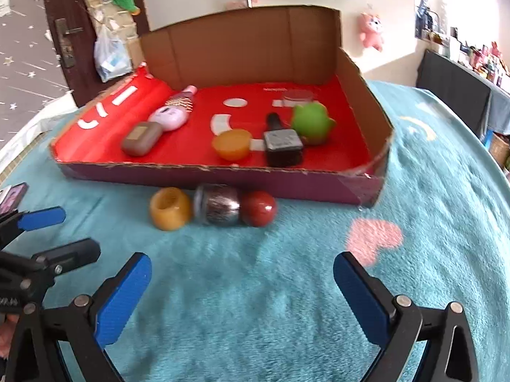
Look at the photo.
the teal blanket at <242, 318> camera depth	11 cm
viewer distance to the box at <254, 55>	32 cm
